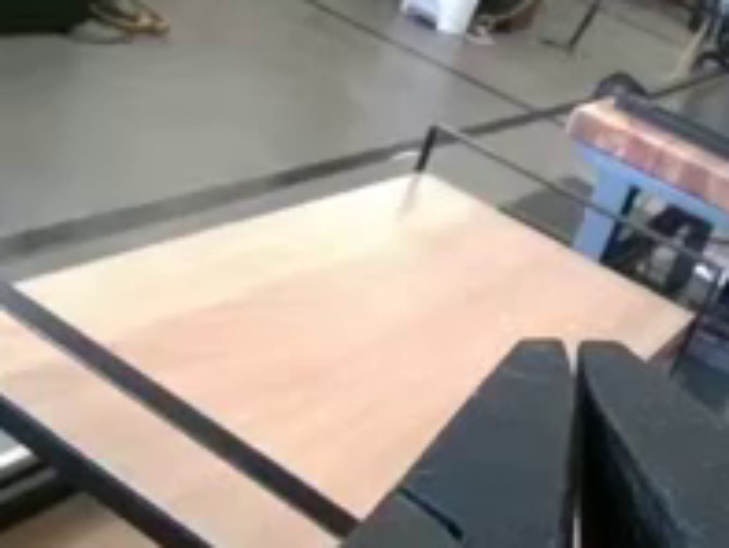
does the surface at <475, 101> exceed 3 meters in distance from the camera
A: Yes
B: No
A: Yes
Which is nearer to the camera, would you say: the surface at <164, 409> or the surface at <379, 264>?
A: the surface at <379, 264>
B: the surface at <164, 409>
B: the surface at <164, 409>
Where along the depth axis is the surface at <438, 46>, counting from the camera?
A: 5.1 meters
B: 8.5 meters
A: 5.1 meters
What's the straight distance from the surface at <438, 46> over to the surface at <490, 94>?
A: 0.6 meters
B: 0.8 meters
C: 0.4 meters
C: 0.4 meters
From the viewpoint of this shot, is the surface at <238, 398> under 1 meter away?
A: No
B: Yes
B: Yes
